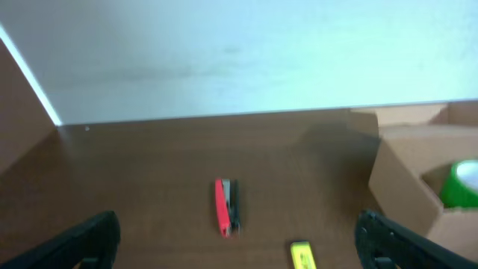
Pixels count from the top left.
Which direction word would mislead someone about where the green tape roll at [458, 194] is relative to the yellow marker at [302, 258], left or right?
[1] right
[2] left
2
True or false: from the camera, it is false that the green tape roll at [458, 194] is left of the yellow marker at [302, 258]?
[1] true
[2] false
1
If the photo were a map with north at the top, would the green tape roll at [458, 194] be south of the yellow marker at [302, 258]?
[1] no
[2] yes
1
